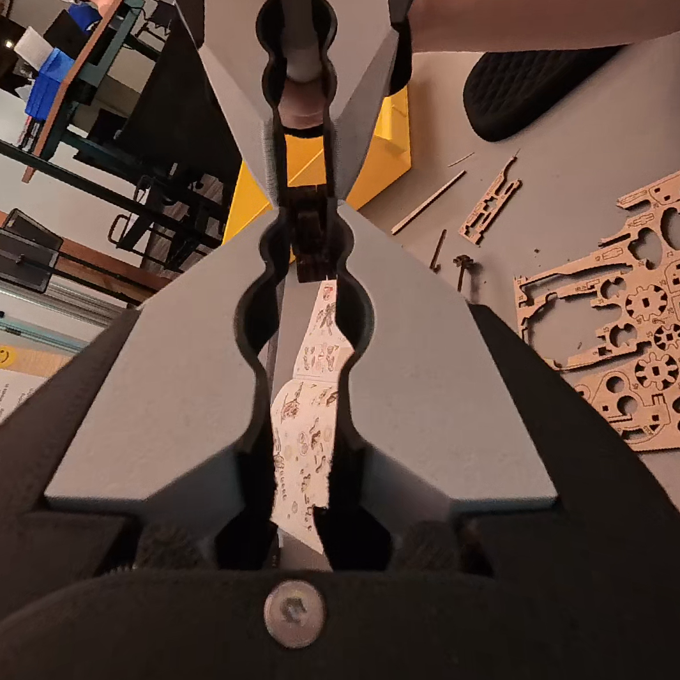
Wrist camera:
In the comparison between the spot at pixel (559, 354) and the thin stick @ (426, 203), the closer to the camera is the spot at pixel (559, 354).
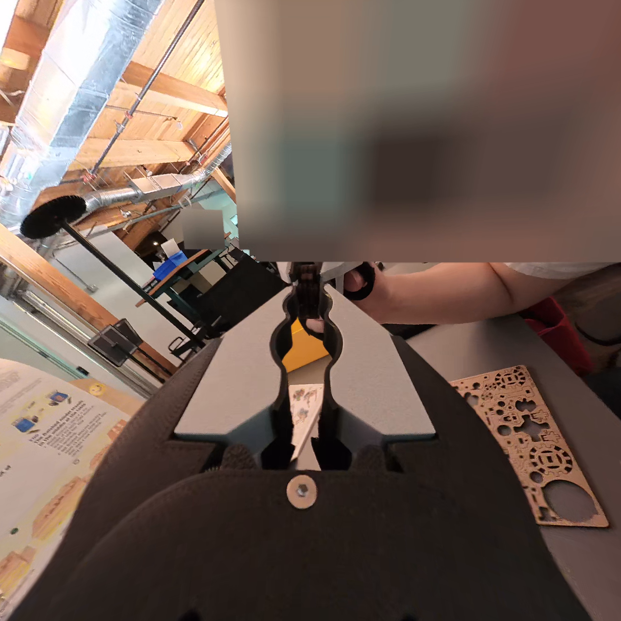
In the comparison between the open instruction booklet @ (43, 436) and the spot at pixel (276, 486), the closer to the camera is the spot at pixel (276, 486).
